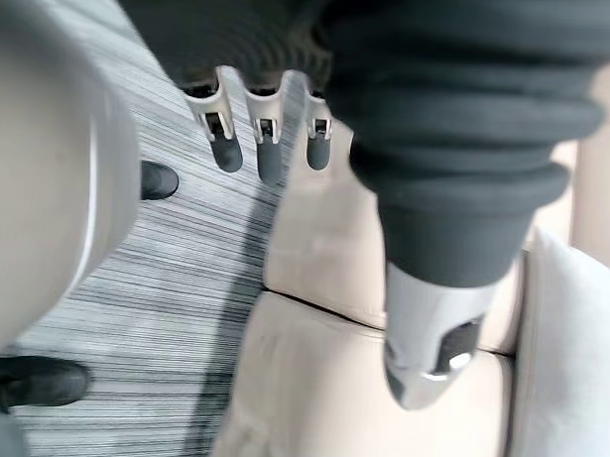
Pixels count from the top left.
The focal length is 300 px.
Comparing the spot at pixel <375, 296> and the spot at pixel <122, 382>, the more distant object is the spot at pixel <122, 382>.
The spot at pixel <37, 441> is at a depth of 45 centimetres.
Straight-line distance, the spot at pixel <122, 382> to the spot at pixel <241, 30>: 62 centimetres.
